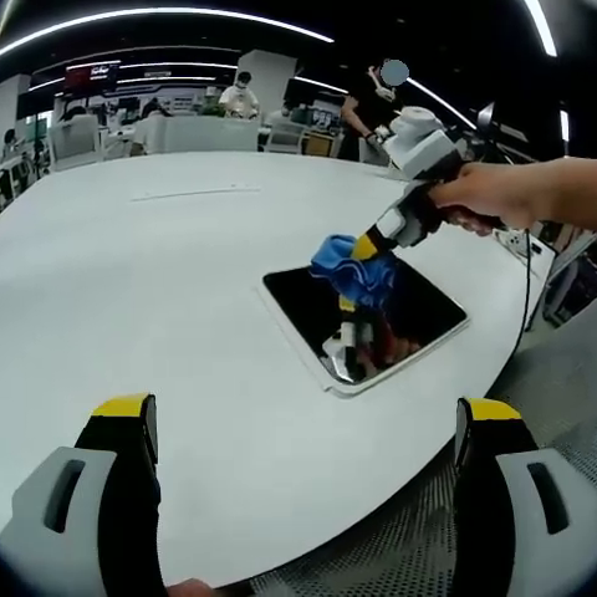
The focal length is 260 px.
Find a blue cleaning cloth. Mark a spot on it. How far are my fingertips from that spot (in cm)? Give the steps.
Where the fingertips would meet: pixel (298, 399), depth ~ 12.4 cm
Blue cleaning cloth: pixel (365, 282), depth ~ 29.8 cm
Ahead = object depth - fingertip depth = 29.8 - 12.4 = 17.4 cm
Right of the fingertips ~ 7.3 cm
Down from the fingertips ~ -6.8 cm
Total distance = sqrt(ahead**2 + right**2 + down**2) = sqrt(17.4**2 + 7.3**2 + (-6.8)**2) = 20.1 cm
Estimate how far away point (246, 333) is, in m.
0.243
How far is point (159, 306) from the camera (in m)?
0.248
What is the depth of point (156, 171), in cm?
68.6
